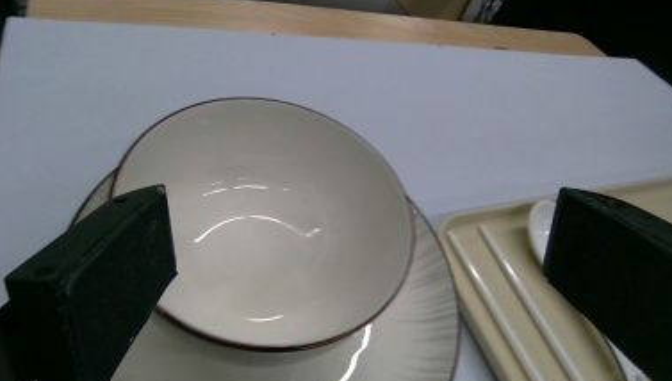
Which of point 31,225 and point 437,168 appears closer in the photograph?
point 31,225

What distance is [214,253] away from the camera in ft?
0.665

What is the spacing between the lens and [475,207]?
0.953 feet

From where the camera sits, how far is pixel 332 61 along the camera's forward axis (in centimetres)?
35.8

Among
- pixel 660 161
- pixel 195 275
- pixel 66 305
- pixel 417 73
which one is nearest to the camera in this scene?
pixel 66 305

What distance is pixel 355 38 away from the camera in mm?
438

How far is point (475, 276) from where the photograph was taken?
0.241 metres

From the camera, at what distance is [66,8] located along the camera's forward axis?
32.6cm

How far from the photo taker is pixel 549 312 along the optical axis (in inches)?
9.72

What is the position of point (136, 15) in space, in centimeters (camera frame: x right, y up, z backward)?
(-18.4, 16.1, -34.7)

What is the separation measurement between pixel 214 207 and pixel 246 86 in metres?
0.126

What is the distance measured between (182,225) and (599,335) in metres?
0.260

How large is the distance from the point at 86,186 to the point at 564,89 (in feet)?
1.634

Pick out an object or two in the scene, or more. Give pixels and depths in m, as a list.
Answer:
- bowl [270, 221]: 0.220 m
- plate [387, 358]: 0.196 m

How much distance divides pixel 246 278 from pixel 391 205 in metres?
0.084

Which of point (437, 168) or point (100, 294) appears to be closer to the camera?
point (100, 294)

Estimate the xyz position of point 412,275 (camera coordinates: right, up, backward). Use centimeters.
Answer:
(4.2, -4.7, -21.7)

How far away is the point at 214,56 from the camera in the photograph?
0.311 meters
